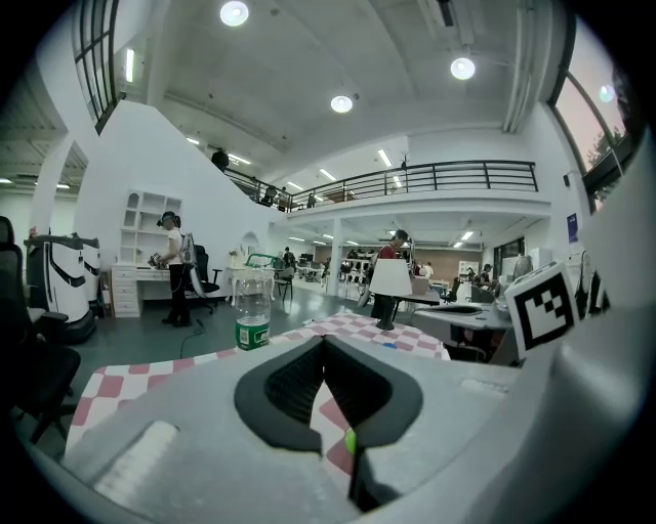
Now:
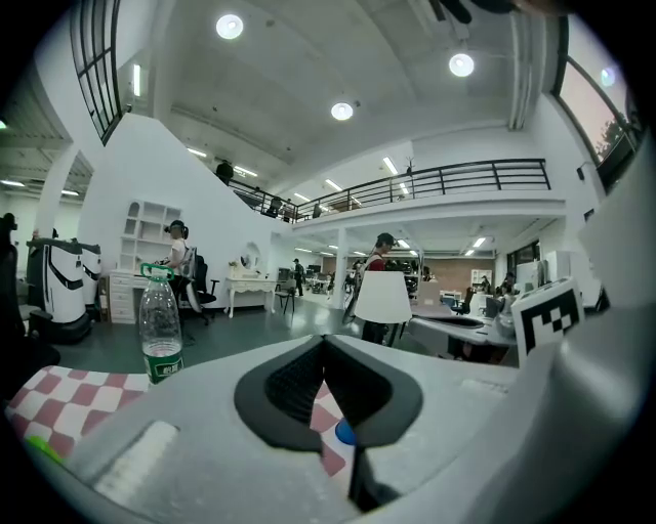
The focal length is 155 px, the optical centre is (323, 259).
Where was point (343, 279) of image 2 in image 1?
[338, 268]
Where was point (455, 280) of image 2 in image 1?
[443, 271]
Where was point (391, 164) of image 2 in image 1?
[385, 156]
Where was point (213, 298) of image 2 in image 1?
[216, 287]
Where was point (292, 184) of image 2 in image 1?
[286, 173]
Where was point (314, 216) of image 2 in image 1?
[308, 206]
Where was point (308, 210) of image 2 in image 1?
[302, 199]
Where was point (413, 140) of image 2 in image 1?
[409, 136]
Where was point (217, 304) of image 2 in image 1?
[220, 293]
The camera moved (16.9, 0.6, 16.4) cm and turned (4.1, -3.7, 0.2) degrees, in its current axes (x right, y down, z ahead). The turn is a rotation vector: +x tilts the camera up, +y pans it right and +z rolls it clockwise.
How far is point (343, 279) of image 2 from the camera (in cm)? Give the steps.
Same point in image 1: (338, 268)
Lens distortion: small
With the camera's turn undone = (338, 268) rotated by (-4.1, 3.7, -0.2) degrees = (348, 279)
Parallax in x = 348 − 343 = 5 px, too small to triangulate
Depth ≈ 424.6 cm
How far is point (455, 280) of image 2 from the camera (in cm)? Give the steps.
Same point in image 1: (443, 271)
Lens distortion: too large to triangulate
Depth ≈ 578.0 cm
